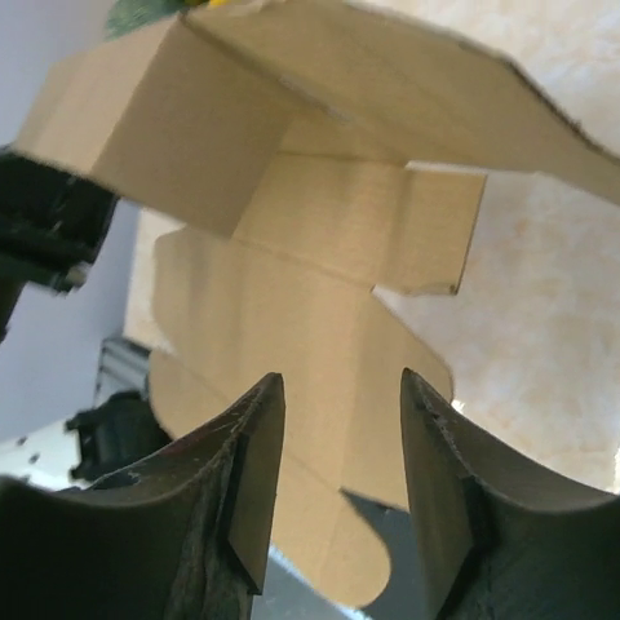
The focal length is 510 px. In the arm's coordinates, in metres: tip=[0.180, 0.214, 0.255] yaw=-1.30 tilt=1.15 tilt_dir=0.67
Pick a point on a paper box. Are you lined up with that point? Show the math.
Paper box: at (268, 125)
Spot straight below the gripper: (591, 381)
Gap right in the image ≈ -0.010 m
Gap up in the image ≈ 0.075 m
Image right, in the arm's axes = (cos(yaw), sin(yaw)) = (cos(-1.30), sin(-1.30)) = (0.267, -0.964)
Image up, in the arm's axes = (-sin(yaw), cos(yaw)) = (0.964, 0.267)
Move = gap right × image right + gap up × image up = -0.010 × (0.267, -0.964) + 0.075 × (0.964, 0.267) = (0.070, 0.030) m
New position = tip + move = (0.180, 0.214) + (0.070, 0.030) = (0.250, 0.244) m
Distance to move = √(0.070² + 0.030²) = 0.076 m
Lined up (within 0.02 m)? 0.076 ≥ 0.02, so no
